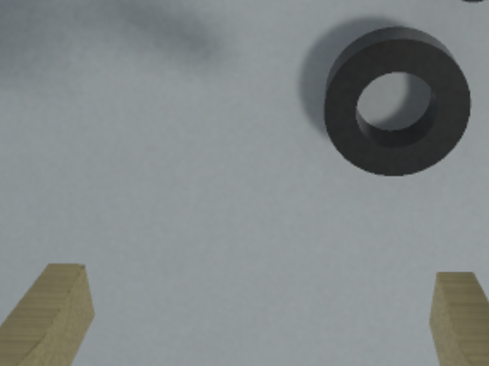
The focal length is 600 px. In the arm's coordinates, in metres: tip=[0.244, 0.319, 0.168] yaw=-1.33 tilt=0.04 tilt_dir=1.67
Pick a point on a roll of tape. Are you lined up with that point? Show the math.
Roll of tape: pixel (407, 141)
Going straight down, the gripper lands at: (295, 105)
Error right in the image: about 0.048 m
Error up in the image: about -0.008 m
Image right, in the arm's axes = (cos(yaw), sin(yaw)) = (cos(-1.33), sin(-1.33)) = (0.238, -0.971)
Image up, in the arm's axes = (-sin(yaw), cos(yaw)) = (0.971, 0.238)
Move = error right * image right + error up * image up = 0.048 * (0.238, -0.971) + (-0.008) * (0.971, 0.238) = (0.004, -0.049) m
New position = tip + move = (0.244, 0.319) + (0.004, -0.049) = (0.248, 0.270) m
Length of the move = sqrt(0.004^2 + (-0.049)^2) = 0.049 m
Lined up (within 0.02 m)? 0.049 >= 0.02, so no
